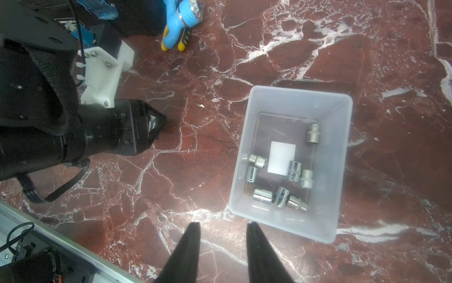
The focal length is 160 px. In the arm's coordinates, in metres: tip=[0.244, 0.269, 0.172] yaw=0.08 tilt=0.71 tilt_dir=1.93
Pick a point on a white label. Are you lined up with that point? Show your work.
White label: pixel (281, 158)
Spot straight below the gripper: (246, 198)
Error right in the picture: about 0.055 m
Error up in the picture: about 0.056 m
Picture right, in the arm's axes = (cos(yaw), sin(yaw)) = (cos(0.08), sin(0.08)) = (0.997, 0.080)
Picture up, in the arm's axes = (-sin(yaw), cos(yaw)) = (-0.080, 0.997)
Move = error right * picture right + error up * picture up = 0.055 * (0.997, 0.080) + 0.056 * (-0.080, 0.997) = (0.050, 0.060) m
Goal = tip + move = (0.244, 0.269) + (0.050, 0.060) = (0.294, 0.329) m
Length of the move = sqrt(0.050^2 + 0.060^2) = 0.078 m
Lined up (within 0.02 m)? 0.078 >= 0.02, so no
